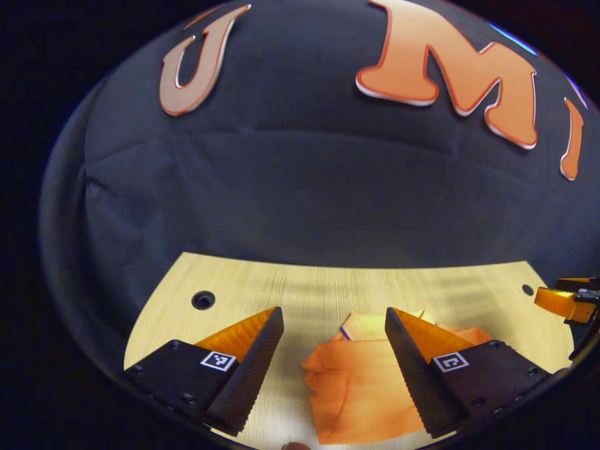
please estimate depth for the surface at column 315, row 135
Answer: Looks like 29.0 centimetres.
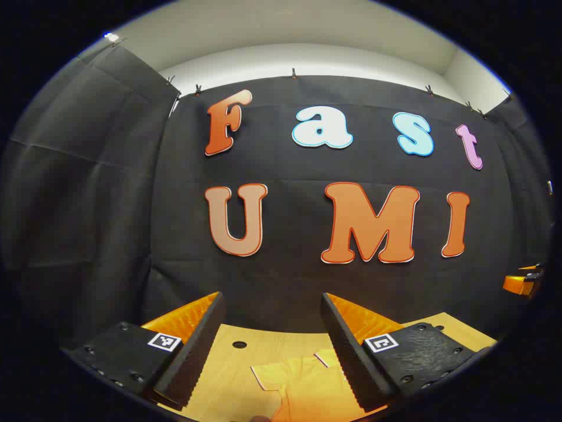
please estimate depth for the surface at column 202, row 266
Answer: Looks like 75.0 centimetres.
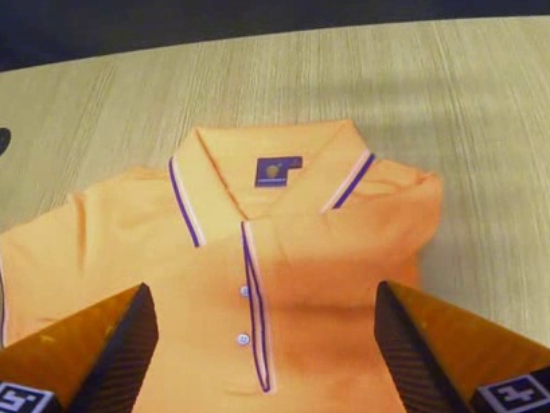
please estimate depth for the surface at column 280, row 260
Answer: Looks like 32.9 centimetres.
